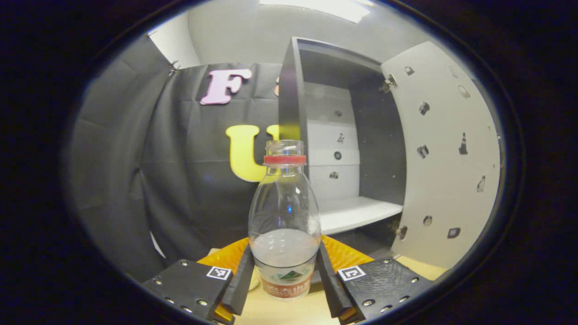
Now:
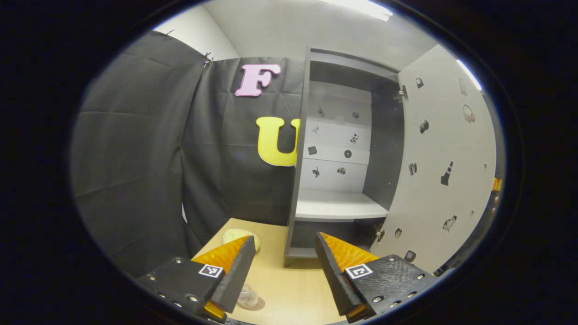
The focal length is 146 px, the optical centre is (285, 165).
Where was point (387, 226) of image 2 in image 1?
[407, 220]
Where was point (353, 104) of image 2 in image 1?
[334, 103]
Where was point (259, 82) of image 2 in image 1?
[227, 88]
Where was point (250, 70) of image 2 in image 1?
[219, 76]
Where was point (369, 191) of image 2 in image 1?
[368, 193]
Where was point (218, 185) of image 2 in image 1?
[188, 212]
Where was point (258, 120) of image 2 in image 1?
[228, 130]
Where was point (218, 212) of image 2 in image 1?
[195, 243]
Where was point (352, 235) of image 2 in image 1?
[365, 243]
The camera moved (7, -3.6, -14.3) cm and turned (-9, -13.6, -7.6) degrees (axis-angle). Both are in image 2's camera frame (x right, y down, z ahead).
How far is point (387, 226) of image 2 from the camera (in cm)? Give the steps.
Match in image 1: (407, 220)
Lens distortion: too large to triangulate
Estimated depth ≈ 39.9 cm
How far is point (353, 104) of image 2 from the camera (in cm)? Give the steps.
Match in image 1: (334, 103)
Lens distortion: too large to triangulate
Estimated depth ≈ 64.4 cm
